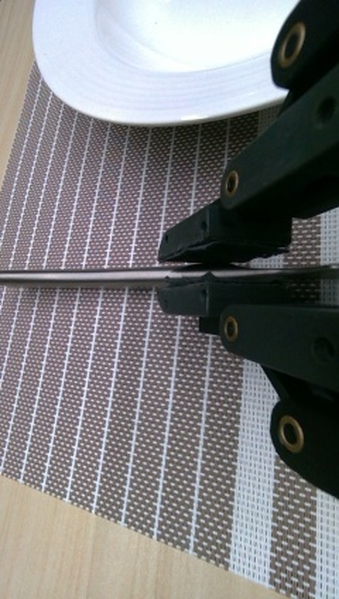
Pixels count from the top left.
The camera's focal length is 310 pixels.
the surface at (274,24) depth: 12.0 centimetres
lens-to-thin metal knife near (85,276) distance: 12.0 centimetres
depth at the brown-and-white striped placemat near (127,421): 11.3 centimetres
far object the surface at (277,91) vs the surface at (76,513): the surface at (76,513)
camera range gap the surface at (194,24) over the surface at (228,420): 4.0 centimetres
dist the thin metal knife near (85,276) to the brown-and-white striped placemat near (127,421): 5.8 centimetres
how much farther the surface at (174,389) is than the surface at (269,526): 2.2 centimetres
